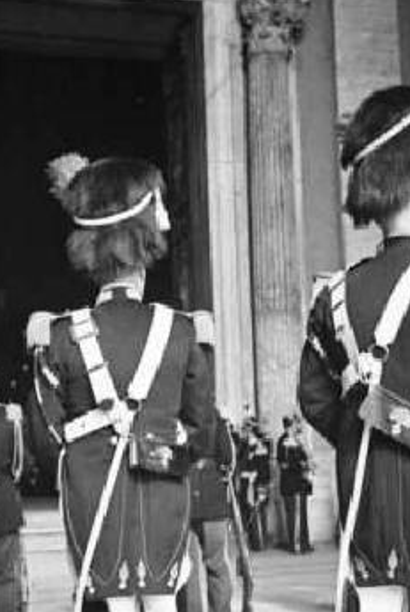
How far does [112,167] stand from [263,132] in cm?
1211

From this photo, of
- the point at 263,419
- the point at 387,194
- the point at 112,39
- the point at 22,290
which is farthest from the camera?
the point at 22,290

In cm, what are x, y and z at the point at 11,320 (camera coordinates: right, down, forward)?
(-381, 28, 2427)

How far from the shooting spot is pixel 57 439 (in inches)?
159

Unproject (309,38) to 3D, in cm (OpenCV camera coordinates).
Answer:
(144, -369, 1690)

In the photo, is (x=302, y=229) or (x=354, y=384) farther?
(x=302, y=229)

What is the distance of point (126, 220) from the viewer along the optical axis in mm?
4085

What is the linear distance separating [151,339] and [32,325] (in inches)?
15.3

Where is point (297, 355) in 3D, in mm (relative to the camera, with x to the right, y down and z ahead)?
(1201, 647, 15839)

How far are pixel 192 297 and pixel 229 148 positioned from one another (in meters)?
2.15

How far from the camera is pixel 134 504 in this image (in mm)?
3948

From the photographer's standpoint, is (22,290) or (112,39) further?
(22,290)

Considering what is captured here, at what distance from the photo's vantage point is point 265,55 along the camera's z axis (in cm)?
1629

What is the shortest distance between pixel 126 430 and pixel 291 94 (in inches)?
511

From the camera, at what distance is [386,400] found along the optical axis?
11.5 ft

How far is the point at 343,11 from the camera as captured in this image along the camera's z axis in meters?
16.8

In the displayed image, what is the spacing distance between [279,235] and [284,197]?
508mm

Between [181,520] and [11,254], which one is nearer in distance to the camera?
[181,520]

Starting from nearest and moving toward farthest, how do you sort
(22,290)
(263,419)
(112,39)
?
(263,419), (112,39), (22,290)

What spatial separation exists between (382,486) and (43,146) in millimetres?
21782

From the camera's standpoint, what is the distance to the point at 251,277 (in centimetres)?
1588

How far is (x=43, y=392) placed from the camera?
13.2 ft

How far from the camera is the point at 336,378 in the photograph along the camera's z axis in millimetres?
3798
